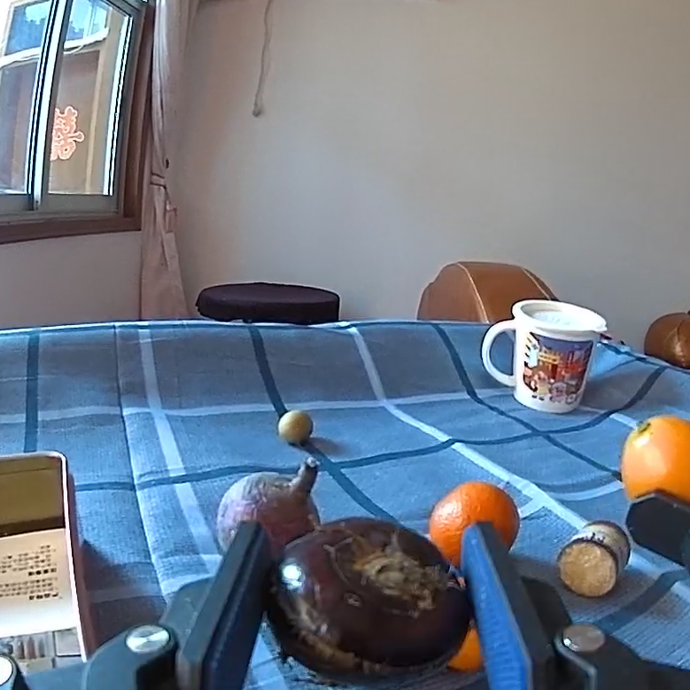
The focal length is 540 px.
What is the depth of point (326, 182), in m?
2.459
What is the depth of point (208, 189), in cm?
247.1
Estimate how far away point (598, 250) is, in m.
2.484
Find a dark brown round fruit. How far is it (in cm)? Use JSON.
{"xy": [363, 597], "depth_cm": 9.7}
